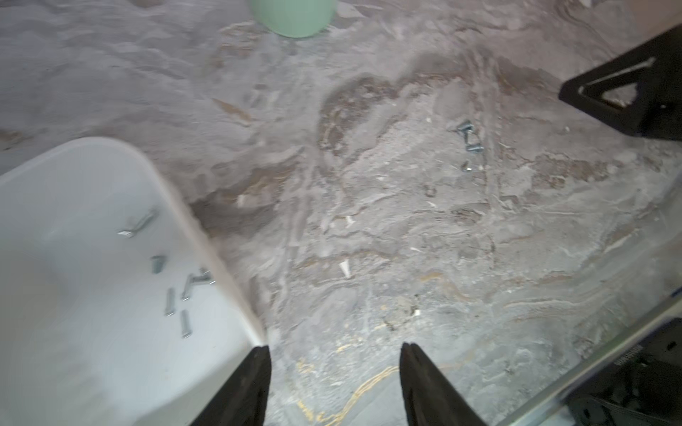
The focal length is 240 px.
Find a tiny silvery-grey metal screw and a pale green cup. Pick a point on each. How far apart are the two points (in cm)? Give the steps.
Tiny silvery-grey metal screw: pixel (183, 312), depth ≈ 23.1 cm
Pale green cup: pixel (295, 18), depth ≈ 25.3 cm
Difference across the image ≈ 30.2 cm
Depth difference = 25.3 - 23.1 = 2.2 cm
Distance = sqrt(difference across the image^2 + depth difference^2) = sqrt(30.2^2 + 2.2^2) = 30.3 cm
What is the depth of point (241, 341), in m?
0.235
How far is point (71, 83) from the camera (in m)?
0.242
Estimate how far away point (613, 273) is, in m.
0.299
